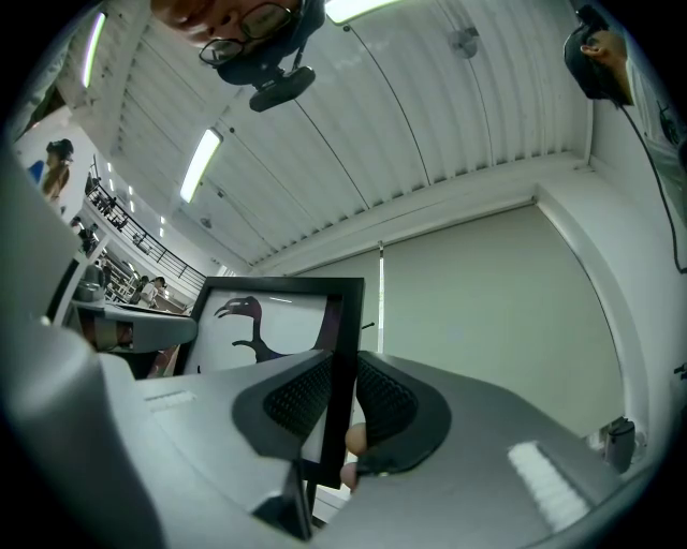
1. Work out how far point 388,254 is from the camera's viewpoint.
In this image, the depth of point 388,254 is roughly 1.67 m.
2. Estimate the distance between the camera and point 344,157.
The z-distance from the camera to point 344,157 is 1.35 m.
3. quick check: point 217,204 or point 407,156 closer to cam?
In the depth comparison of point 217,204 and point 407,156, the closer one is point 407,156.
4. Let me know the depth of point 225,164.
The image puts point 225,164 at a depth of 1.42 m.
5. What's the distance to point 266,268 from the camera position?
The range from the camera to point 266,268 is 2.78 m.
6. Taking 0.5 m as the threshold, is point 471,354 beyond it from the camera?
Yes.
